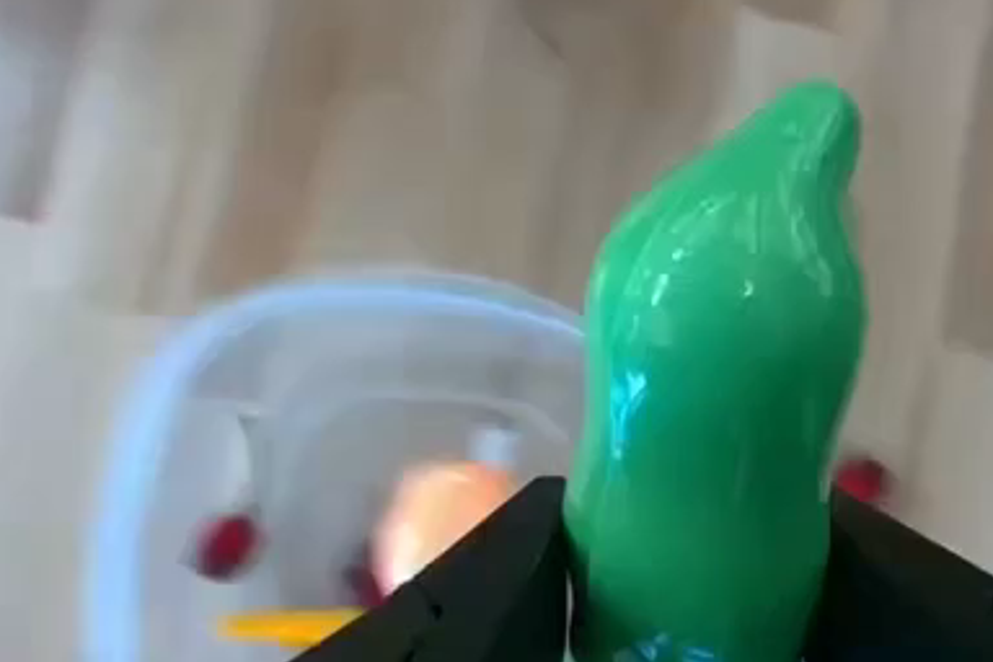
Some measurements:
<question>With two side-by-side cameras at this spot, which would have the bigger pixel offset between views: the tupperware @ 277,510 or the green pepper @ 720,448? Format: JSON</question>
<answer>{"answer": "the green pepper"}</answer>
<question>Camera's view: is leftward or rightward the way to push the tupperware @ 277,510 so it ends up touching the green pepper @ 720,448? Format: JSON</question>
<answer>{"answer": "rightward"}</answer>
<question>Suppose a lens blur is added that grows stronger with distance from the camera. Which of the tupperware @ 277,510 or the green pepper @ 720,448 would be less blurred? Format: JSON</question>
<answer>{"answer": "the green pepper"}</answer>
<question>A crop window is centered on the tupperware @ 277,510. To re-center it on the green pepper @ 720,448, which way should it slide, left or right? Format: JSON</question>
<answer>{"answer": "right"}</answer>
